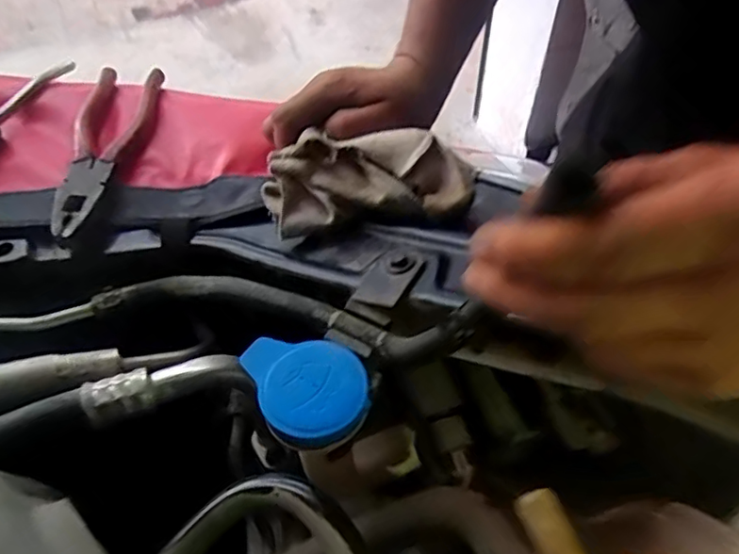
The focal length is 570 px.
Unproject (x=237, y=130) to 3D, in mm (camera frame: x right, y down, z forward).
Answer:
(-101, -113, 444)

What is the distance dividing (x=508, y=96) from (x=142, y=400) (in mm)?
1390

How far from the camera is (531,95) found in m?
1.49

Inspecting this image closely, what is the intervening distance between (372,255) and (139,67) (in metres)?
2.42

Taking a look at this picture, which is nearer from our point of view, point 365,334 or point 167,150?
point 365,334

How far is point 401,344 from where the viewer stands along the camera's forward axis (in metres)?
0.28

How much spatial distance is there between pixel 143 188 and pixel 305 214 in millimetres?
135

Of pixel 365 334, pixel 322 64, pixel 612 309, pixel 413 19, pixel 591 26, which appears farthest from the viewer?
pixel 322 64

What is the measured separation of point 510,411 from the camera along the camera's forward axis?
0.32 m

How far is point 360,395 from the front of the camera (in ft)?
0.86

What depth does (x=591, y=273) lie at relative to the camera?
164 millimetres

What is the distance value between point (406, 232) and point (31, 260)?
0.24 meters

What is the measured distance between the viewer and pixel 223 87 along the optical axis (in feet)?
7.07

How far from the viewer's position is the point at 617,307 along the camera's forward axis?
16.6cm

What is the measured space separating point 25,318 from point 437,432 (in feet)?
0.84

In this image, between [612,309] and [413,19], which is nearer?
[612,309]

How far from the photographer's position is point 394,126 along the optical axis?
1.207 feet

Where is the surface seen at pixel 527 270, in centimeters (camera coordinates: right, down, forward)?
(4.9, -0.2, 17.5)

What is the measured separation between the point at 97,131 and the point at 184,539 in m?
0.35

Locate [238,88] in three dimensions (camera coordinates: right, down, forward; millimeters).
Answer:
(-484, -704, 2156)

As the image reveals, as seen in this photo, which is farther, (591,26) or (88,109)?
(591,26)

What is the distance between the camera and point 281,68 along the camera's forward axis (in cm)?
225.5

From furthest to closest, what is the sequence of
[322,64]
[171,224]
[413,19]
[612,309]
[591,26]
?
[322,64]
[591,26]
[413,19]
[171,224]
[612,309]
